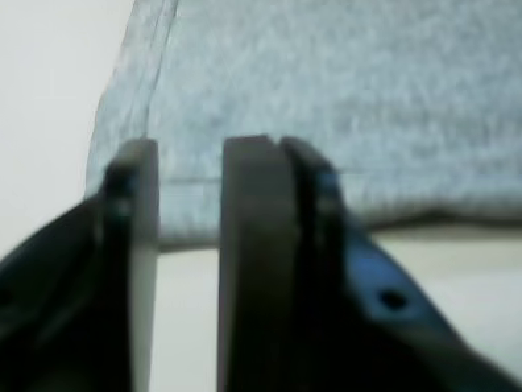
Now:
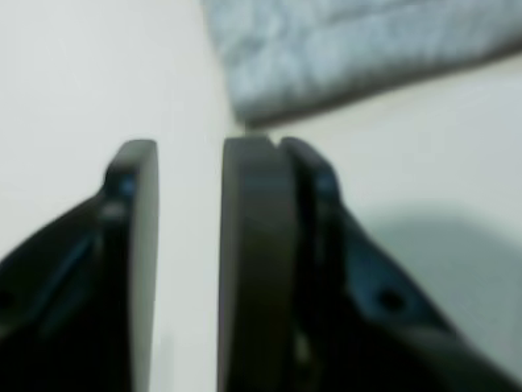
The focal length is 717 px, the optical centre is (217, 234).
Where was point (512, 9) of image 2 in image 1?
hidden
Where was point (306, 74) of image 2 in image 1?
hidden
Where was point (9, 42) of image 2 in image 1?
out of view
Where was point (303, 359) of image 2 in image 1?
on the gripper
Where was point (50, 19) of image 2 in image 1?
out of view
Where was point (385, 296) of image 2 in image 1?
on the gripper
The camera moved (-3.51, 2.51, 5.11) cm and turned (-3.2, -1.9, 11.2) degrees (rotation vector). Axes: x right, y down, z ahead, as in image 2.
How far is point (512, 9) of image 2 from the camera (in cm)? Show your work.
Match in image 1: hidden, so can't triangulate
Estimated depth ≈ 15.9 cm
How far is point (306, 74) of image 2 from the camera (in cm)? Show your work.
Match in image 1: hidden, so can't triangulate
Estimated depth ≈ 16.5 cm
